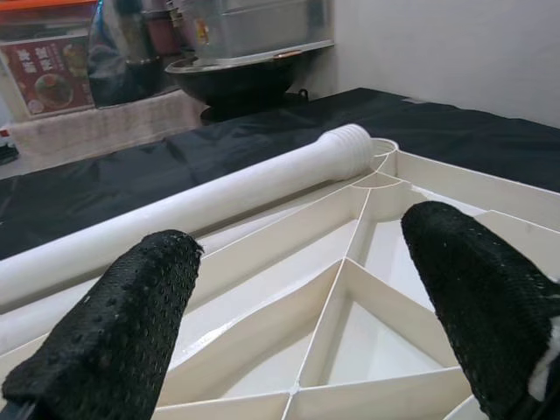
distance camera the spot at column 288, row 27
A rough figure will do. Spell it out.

Seven hundred ninety-six millimetres

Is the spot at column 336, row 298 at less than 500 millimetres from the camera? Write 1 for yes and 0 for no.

1

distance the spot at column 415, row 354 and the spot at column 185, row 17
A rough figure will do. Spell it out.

Nine hundred forty-five millimetres

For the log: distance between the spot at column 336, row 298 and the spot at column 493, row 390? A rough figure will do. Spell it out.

One hundred fifty-six millimetres

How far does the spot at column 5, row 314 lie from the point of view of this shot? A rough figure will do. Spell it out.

Two hundred twenty-eight millimetres

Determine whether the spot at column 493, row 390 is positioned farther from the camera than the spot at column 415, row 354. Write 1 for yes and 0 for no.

0

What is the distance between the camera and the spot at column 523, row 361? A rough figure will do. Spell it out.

Sixty-one millimetres

